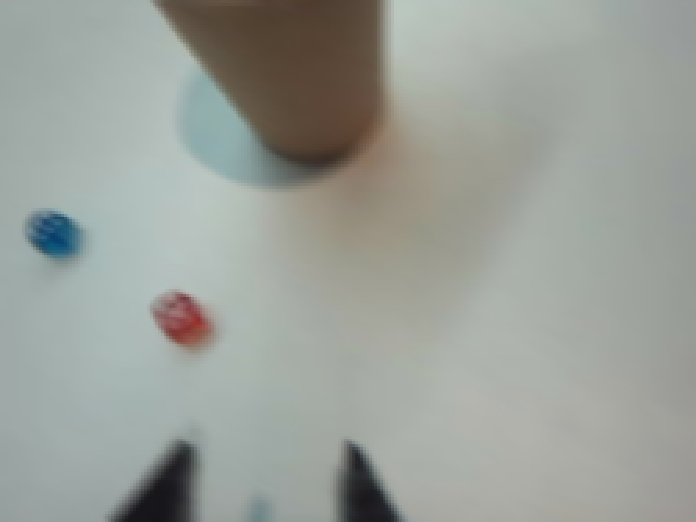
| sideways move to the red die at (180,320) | Left: 40 millimetres. |
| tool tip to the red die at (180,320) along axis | 101 millimetres. |
